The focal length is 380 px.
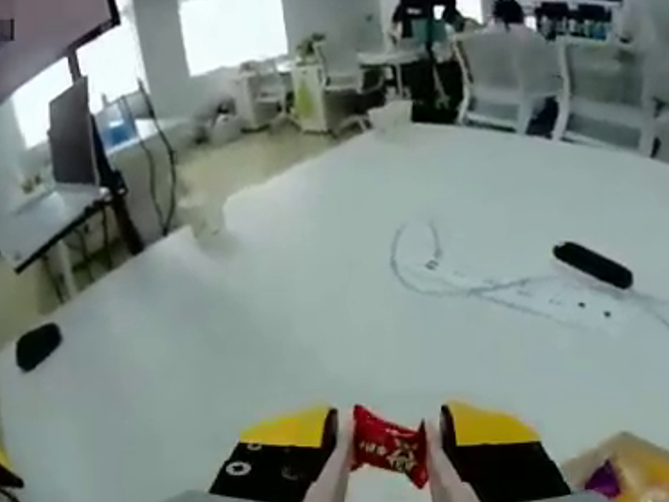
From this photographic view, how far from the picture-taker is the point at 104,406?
14.42 inches

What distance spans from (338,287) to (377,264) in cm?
6.6

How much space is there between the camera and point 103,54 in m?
3.427

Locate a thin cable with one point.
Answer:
[485,291]

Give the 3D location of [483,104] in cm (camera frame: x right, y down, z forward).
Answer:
(80.9, -81.3, 187.9)

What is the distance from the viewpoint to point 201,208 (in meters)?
0.610

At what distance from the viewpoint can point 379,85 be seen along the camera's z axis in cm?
353.9

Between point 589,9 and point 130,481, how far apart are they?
22.379 feet

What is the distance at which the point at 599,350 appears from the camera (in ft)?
1.001

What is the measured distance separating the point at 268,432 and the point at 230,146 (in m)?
4.575

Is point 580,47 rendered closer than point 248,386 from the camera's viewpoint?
No

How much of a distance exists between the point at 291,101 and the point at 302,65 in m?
0.611

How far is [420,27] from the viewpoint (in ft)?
11.175

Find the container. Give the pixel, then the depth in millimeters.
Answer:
(653, 495), 162 millimeters

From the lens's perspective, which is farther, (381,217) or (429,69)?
(429,69)

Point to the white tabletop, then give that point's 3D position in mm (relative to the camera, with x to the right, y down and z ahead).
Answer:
(259, 325), at (-92, 90, 449)

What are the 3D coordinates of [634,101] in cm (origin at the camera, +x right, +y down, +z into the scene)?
(127.9, -64.9, 117.3)

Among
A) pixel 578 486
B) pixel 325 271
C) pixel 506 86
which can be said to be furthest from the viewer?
pixel 506 86

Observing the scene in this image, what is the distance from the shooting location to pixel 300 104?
401.8 cm

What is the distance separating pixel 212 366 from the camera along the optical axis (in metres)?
0.403
